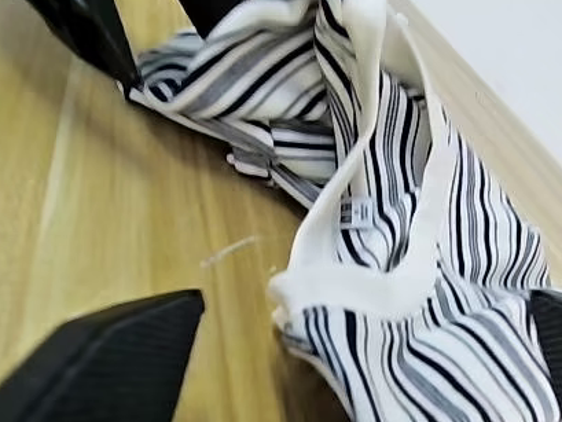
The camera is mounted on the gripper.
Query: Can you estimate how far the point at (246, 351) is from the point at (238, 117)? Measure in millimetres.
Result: 101mm
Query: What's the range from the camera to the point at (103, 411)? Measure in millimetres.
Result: 62mm
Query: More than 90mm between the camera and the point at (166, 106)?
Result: yes
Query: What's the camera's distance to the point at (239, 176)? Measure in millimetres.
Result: 212mm
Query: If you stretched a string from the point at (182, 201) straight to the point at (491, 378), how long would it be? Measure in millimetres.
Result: 137mm
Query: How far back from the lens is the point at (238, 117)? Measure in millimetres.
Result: 190mm
